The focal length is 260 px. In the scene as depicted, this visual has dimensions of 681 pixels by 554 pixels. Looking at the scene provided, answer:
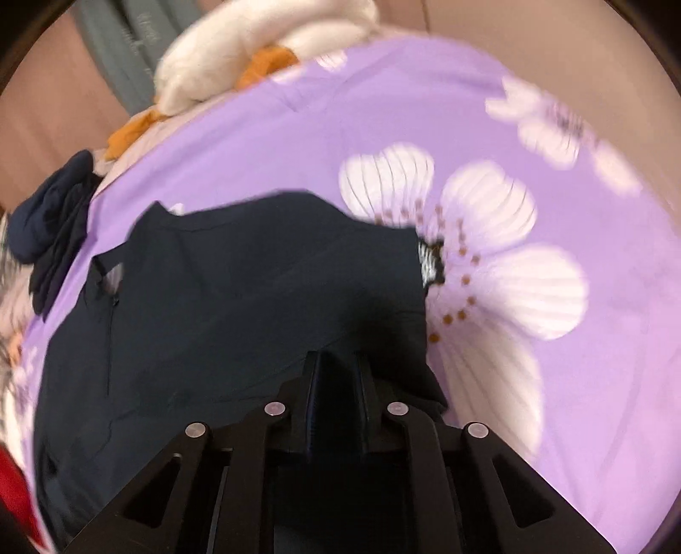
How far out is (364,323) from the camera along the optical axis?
144 mm

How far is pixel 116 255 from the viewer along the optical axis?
10.05 inches

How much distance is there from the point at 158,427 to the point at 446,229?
26.1 cm

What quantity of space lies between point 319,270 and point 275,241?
5.0 cm

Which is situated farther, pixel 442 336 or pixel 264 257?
pixel 264 257

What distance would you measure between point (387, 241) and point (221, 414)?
6.14 inches

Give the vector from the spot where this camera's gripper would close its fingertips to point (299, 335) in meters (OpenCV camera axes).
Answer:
(-0.025, -0.011, 0.021)

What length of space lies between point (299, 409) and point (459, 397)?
0.09 meters

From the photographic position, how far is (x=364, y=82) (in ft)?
0.98

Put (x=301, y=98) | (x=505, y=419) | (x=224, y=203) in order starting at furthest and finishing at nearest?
(x=301, y=98) → (x=224, y=203) → (x=505, y=419)

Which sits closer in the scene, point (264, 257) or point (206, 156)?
point (264, 257)

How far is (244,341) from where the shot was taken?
0.517ft

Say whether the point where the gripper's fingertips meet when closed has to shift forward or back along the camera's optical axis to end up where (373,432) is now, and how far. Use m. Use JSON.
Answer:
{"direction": "back", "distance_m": 0.059}

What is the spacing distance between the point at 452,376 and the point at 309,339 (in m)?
0.08

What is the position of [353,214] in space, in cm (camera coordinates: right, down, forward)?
(1.0, -6.0, 19.7)

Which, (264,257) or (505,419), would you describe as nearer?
(505,419)

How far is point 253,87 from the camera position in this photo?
0.31 m

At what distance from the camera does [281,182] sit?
243mm

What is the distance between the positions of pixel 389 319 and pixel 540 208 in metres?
0.16

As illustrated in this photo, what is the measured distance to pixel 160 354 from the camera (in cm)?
17.5

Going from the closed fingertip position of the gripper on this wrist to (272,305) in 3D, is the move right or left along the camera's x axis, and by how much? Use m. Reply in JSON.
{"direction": "left", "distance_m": 0.045}

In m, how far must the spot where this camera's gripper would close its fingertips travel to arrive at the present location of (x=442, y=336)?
0.06

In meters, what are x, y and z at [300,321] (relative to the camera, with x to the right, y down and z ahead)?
(-0.024, 0.018, 0.155)

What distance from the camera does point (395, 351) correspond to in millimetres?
131

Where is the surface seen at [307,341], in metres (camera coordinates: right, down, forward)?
(-0.019, 0.029, 0.147)

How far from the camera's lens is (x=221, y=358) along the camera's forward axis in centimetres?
15.7

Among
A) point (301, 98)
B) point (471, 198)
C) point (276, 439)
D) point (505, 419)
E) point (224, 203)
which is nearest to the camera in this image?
point (276, 439)
